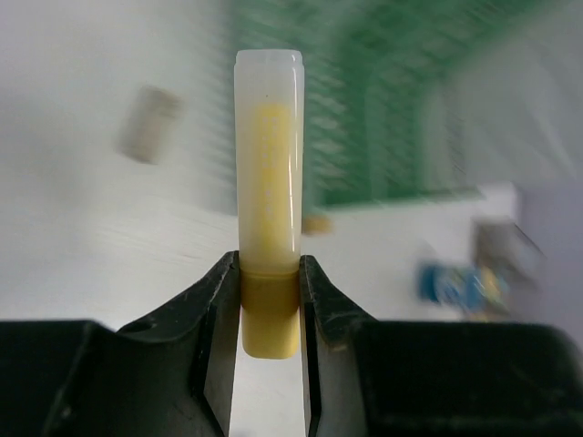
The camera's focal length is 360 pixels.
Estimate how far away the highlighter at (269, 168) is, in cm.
13.0
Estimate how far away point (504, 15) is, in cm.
31.4
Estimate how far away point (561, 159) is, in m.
0.330
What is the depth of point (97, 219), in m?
0.259
